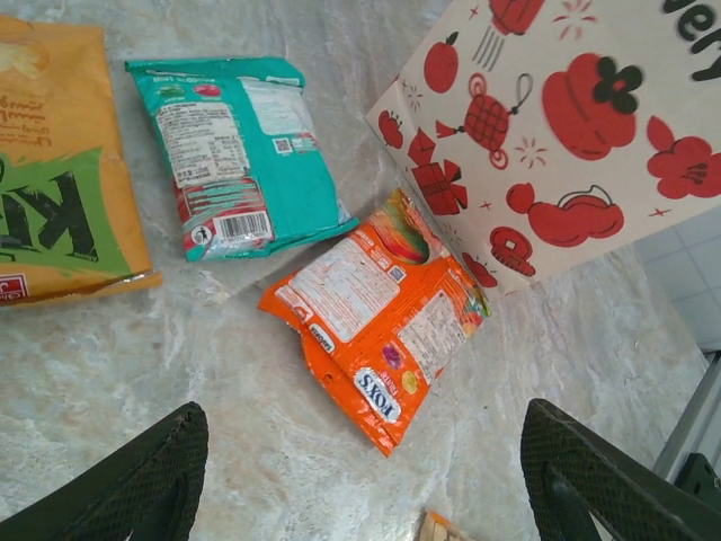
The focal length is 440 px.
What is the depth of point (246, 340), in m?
0.29
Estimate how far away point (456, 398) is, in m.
0.35
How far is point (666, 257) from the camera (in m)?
0.62
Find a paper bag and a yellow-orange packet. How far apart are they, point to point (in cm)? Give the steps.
Paper bag: pixel (549, 124), depth ≈ 27.1 cm
Yellow-orange packet: pixel (384, 307), depth ≈ 31.3 cm
Gap across the image ≈ 15.3 cm
Depth gap = 31.3 - 27.1 = 4.2 cm
Distance = √(gap across the image² + depth gap²) = √(15.3² + 4.2²) = 15.9 cm
